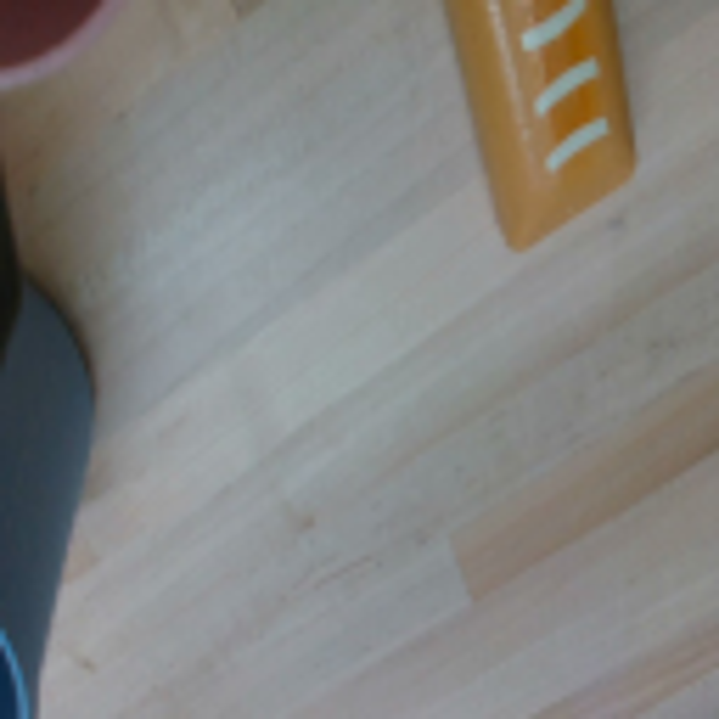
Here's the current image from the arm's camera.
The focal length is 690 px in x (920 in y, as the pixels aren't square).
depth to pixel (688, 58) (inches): 9.3
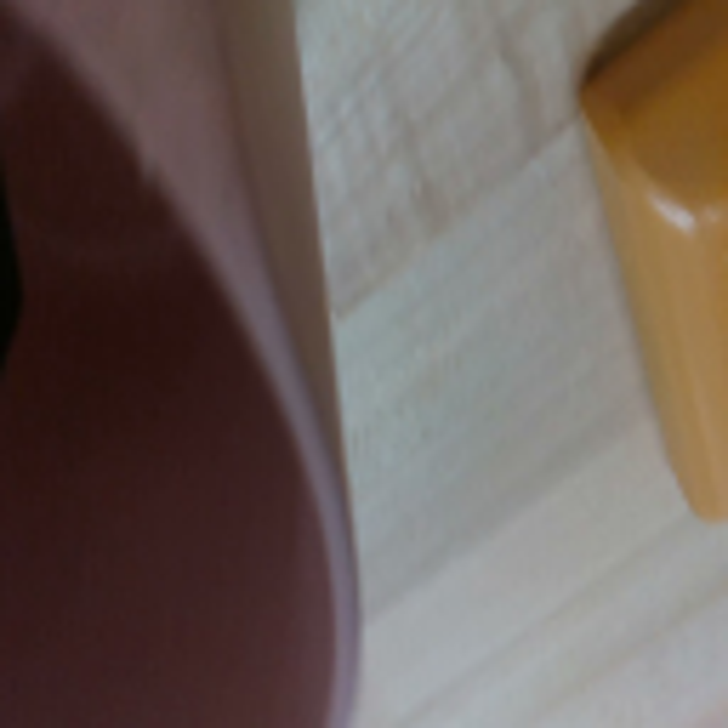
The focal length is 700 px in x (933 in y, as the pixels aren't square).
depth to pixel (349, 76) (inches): 5.2
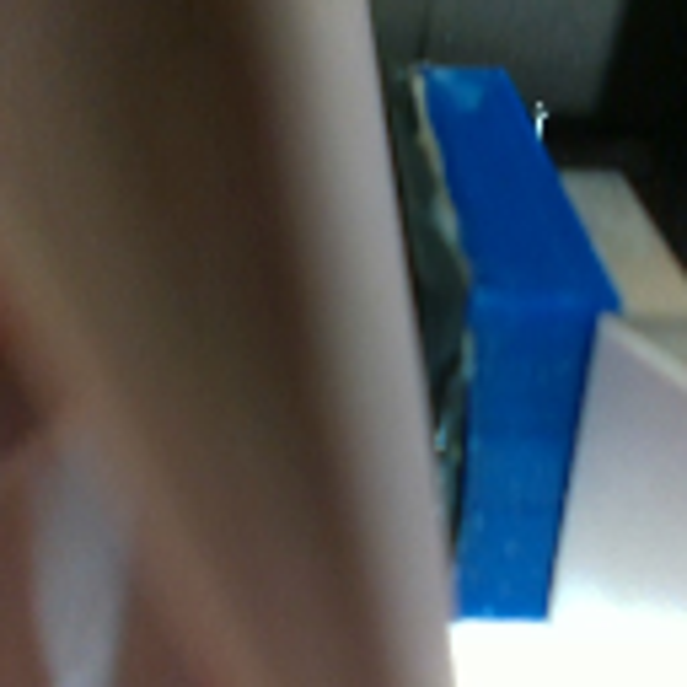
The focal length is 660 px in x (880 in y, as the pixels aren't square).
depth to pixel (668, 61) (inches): 22.3
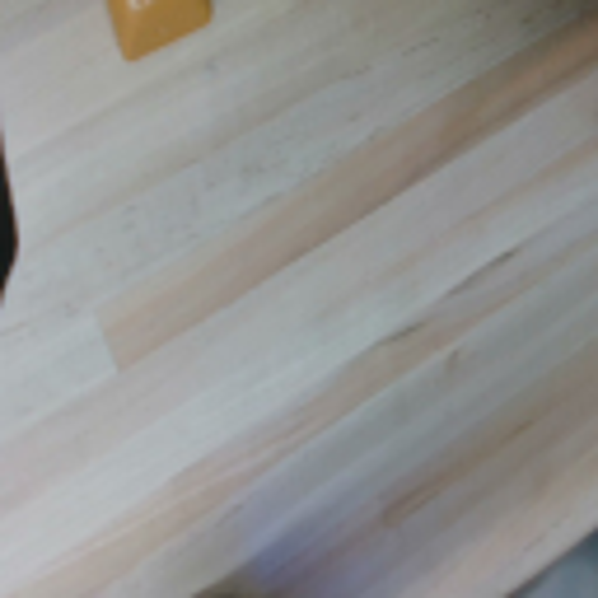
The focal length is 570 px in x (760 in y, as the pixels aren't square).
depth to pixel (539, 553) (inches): 22.0
